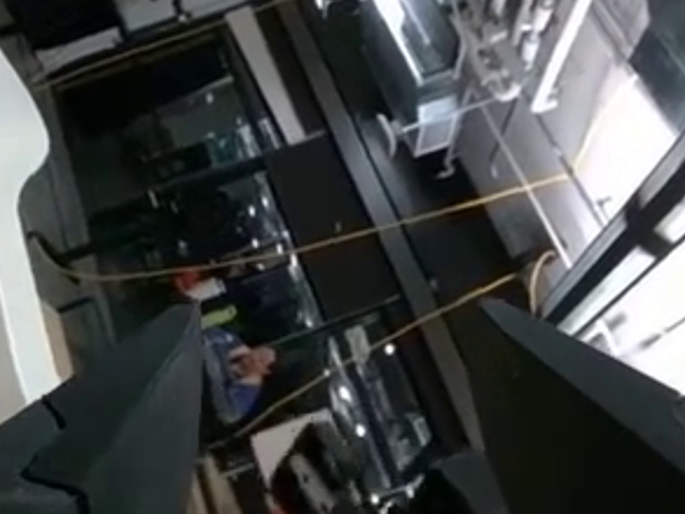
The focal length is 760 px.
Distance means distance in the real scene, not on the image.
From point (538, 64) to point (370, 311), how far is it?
6.244 ft

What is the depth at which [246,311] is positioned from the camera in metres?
4.900

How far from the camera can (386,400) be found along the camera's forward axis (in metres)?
4.975

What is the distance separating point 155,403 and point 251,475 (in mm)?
2594

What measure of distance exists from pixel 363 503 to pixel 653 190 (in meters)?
2.228

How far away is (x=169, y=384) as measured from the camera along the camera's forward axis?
8.1cm

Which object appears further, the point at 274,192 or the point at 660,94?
the point at 274,192

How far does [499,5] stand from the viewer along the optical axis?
4.221 metres

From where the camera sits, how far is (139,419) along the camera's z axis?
71 millimetres

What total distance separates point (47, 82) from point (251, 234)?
1.785 meters

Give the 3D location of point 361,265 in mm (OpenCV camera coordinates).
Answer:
(110, 49, 5171)

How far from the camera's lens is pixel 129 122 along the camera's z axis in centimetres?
516.4

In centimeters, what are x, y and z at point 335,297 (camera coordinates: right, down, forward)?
(-6.2, 26.4, 507.4)

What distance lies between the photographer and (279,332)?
491.5 cm

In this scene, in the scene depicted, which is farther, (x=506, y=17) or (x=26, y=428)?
(x=506, y=17)

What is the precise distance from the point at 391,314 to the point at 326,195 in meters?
0.921

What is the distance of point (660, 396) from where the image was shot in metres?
0.079

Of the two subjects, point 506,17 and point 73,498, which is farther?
point 506,17

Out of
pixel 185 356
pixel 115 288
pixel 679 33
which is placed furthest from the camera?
pixel 115 288

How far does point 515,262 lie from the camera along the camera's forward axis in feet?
17.836

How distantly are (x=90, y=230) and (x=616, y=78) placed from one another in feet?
10.901

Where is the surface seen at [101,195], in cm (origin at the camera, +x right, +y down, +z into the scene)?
(-164.9, -42.2, 502.0)

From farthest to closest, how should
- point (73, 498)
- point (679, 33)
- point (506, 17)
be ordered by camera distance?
point (506, 17)
point (679, 33)
point (73, 498)
